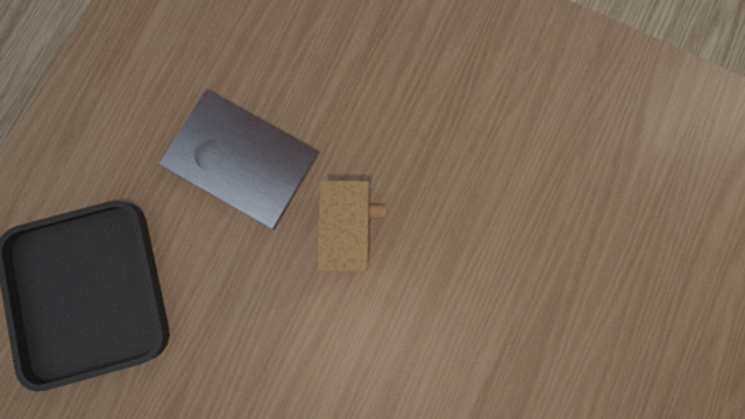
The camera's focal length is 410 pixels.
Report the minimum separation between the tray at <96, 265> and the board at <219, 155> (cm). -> 4.9
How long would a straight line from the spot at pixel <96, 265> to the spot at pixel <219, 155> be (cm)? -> 16.6
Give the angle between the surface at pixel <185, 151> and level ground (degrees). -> 0
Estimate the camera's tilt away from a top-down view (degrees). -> 7
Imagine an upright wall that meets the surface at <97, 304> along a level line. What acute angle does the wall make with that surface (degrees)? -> 90
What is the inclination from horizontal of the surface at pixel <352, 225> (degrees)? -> 0
